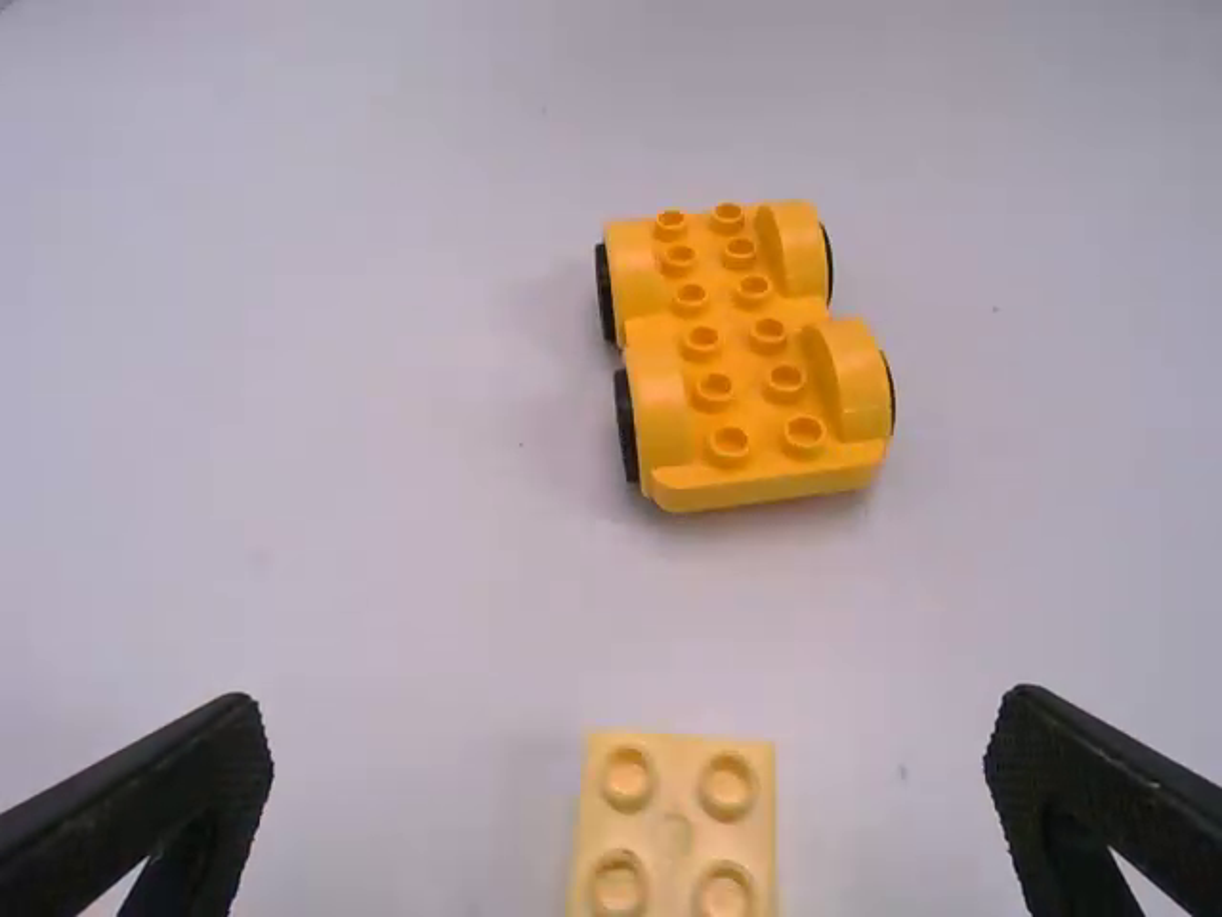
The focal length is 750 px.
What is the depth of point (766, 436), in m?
0.17
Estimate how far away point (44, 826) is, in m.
0.06
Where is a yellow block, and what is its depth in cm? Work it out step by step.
Location: (676, 830)
Endpoints: (579, 824), (774, 824)
Size in the image = 774 - 579 = 195 px
Actual size ≈ 3.1 cm
Depth = focal length * actual size / size in the image = 750 * 3.1 / 195 = 11.9 cm
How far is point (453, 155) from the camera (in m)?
0.28
